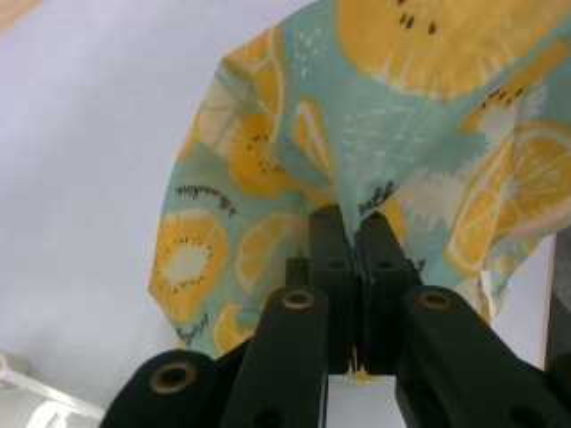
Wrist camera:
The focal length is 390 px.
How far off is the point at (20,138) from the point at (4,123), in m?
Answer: 0.015 meters
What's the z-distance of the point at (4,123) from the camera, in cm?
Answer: 27.4 centimeters
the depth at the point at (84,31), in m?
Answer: 0.319 meters
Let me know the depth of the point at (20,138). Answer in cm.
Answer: 27.3 centimeters
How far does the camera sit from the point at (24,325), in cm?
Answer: 23.2 centimeters
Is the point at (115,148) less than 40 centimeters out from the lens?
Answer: yes
